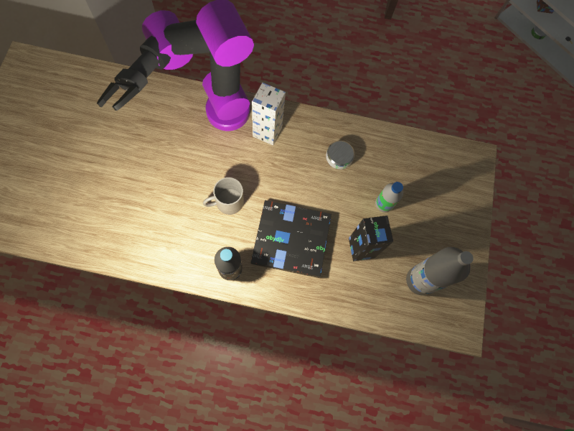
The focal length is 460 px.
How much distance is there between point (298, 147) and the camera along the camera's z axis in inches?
57.26

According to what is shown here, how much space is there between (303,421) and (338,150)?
1236 millimetres

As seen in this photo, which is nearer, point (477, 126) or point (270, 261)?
point (270, 261)

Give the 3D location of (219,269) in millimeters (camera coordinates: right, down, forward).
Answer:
(-175, 138, 1197)

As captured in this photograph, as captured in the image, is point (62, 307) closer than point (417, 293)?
No

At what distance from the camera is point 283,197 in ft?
4.599

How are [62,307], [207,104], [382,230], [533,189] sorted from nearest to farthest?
[382,230]
[207,104]
[62,307]
[533,189]

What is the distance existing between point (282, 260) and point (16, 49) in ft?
3.620

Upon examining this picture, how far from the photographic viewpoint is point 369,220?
118.3 cm

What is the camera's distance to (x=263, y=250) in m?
1.322

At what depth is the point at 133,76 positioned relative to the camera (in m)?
1.183

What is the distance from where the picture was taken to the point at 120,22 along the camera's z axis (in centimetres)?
197.1

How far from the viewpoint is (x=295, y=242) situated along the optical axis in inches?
52.53

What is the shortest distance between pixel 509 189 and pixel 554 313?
0.642m

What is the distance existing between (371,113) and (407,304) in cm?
140.5

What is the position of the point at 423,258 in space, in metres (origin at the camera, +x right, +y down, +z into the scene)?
(0.404, 0.128, 1.370)

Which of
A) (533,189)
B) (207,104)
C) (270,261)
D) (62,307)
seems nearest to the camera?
(270,261)

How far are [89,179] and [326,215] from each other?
0.716 meters

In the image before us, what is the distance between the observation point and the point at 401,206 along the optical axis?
1416 millimetres

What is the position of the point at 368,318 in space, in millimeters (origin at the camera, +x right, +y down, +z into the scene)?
(230, 291, 1308)

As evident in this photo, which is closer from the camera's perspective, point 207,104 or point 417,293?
point 417,293

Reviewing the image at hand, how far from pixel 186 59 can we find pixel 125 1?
917mm

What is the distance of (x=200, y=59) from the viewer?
2.513m
